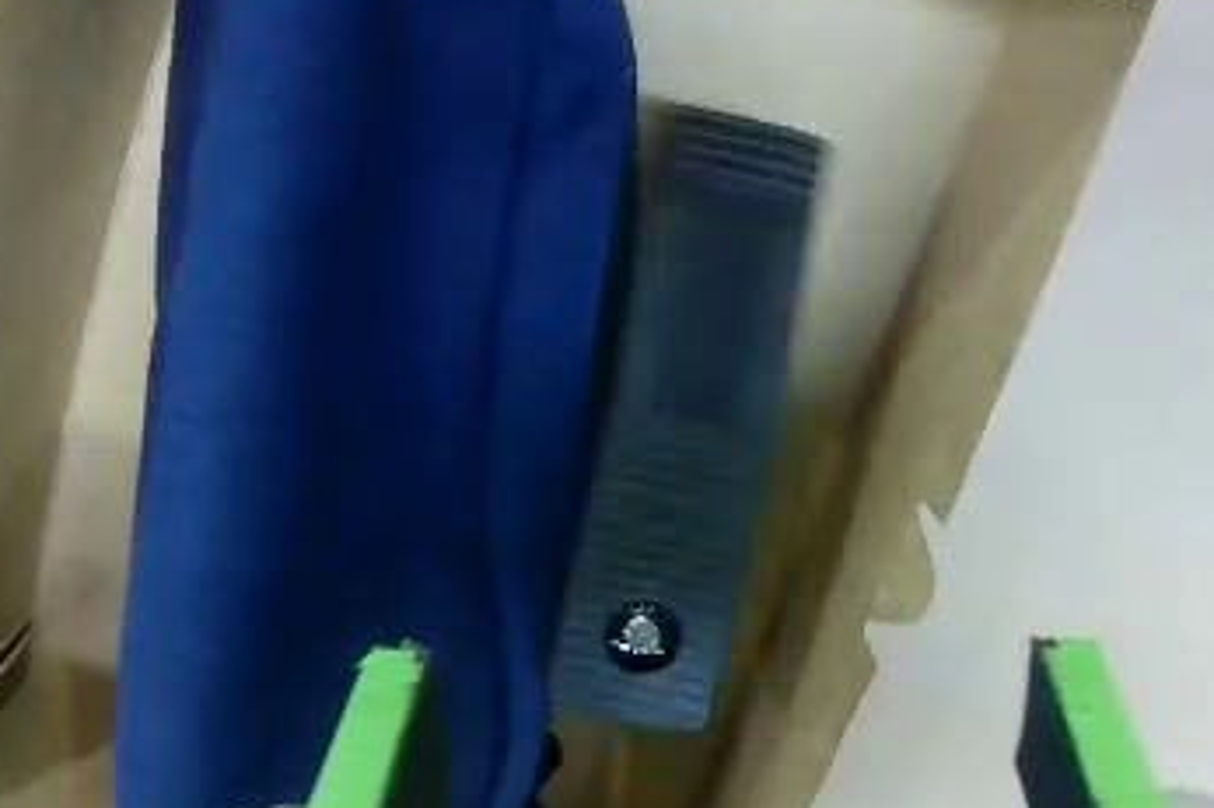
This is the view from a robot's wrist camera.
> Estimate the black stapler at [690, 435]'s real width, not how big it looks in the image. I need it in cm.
3.5 cm.
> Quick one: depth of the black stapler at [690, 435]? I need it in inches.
9.9 in.
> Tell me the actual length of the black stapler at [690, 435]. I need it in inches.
5.1 in.
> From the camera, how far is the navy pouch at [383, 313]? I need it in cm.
22.3 cm.
